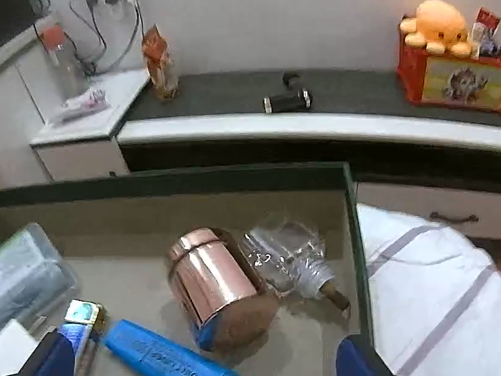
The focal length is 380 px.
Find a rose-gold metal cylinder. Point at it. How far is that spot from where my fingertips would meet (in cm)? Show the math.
Where the fingertips would meet: at (206, 343), depth ≈ 12.9 cm
Rose-gold metal cylinder: at (228, 305), depth ≈ 17.3 cm
Forward = object depth - fingertip depth = 17.3 - 12.9 = 4.4 cm
Right of the fingertips ≈ 1.1 cm
Down from the fingertips ≈ -0.6 cm
Total distance = √(forward² + right² + down²) = √(4.4² + 1.1² + (-0.6)²) = 4.6 cm
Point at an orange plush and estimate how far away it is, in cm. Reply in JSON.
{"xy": [438, 29], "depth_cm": 67.9}
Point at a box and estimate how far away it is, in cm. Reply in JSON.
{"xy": [455, 81], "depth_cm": 75.4}
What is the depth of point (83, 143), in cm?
100.6
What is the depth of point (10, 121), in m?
0.965
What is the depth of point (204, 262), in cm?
19.2
